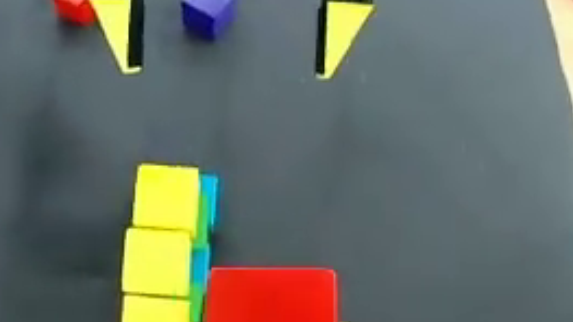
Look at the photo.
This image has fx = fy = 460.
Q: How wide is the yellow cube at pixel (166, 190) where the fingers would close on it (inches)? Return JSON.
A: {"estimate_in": 1.2}
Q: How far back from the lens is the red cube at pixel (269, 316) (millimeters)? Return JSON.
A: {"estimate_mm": 106}
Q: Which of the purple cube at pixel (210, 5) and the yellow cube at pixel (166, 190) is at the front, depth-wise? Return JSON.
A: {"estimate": "yellow cube"}
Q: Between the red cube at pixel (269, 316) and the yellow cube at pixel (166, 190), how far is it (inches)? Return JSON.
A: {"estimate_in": 5.0}
